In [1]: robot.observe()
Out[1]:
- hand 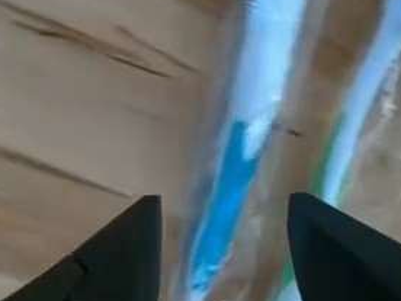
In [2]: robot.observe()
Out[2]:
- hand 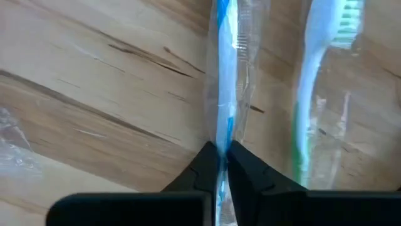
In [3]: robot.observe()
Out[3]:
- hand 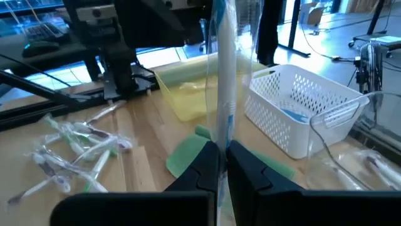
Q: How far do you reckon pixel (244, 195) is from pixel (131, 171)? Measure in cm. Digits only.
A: 32.6
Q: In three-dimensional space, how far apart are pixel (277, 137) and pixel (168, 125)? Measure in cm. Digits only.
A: 23.0
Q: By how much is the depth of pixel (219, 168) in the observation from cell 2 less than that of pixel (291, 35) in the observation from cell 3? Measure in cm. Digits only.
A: 298.8
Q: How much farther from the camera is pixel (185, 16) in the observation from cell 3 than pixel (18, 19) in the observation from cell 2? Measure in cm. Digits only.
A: 11.9
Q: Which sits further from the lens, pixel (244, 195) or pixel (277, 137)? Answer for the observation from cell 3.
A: pixel (277, 137)
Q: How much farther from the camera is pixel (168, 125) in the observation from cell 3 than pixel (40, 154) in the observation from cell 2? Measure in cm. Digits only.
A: 34.8
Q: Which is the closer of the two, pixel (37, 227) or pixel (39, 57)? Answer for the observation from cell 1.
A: pixel (39, 57)
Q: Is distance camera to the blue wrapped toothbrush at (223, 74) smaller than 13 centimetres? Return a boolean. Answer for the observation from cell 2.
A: True
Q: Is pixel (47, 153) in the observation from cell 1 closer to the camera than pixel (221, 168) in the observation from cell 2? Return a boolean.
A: False
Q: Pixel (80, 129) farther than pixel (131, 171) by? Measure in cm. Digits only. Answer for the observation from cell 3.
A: 9.1
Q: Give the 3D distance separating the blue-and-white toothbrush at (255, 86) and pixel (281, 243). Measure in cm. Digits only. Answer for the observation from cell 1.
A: 4.8
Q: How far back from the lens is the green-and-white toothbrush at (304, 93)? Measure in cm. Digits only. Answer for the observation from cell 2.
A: 8.4
